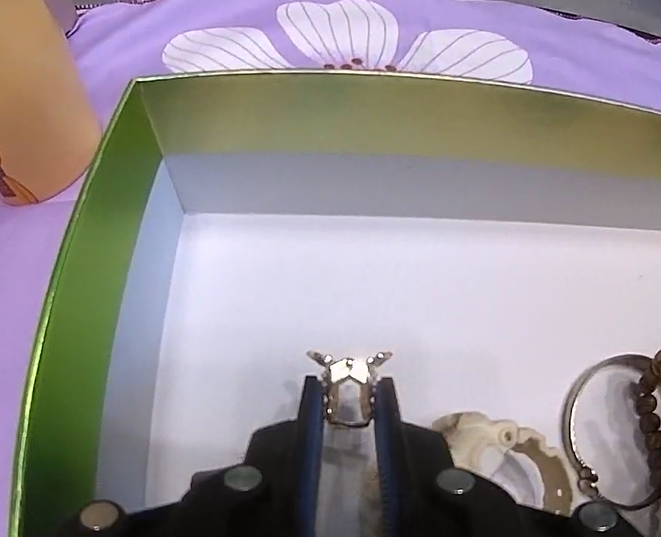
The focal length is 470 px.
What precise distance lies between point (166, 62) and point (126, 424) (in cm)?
20.9

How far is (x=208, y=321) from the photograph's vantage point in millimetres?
167

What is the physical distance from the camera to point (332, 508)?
0.447ft

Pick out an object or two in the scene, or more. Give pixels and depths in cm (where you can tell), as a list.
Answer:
- gold ornament ring [350,371]
- green box [422,102]: 13.6 cm

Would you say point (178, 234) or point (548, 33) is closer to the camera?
point (178, 234)

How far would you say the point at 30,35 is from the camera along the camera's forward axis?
0.472 feet

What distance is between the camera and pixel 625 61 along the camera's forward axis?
274 millimetres

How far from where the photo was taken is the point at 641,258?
184mm

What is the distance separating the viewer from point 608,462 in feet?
0.462

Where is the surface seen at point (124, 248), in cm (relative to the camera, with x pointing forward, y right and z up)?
(13.1, -6.2, 0.6)

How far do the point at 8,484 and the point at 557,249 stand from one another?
24.4 centimetres

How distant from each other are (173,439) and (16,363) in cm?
7.8

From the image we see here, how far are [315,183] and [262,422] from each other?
8.8 centimetres

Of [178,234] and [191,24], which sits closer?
[178,234]

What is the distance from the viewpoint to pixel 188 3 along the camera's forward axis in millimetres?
267

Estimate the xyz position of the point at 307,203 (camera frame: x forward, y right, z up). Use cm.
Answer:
(18.2, -0.9, 2.6)

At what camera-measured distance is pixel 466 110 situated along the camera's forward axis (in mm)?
138

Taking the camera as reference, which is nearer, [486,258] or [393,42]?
[486,258]
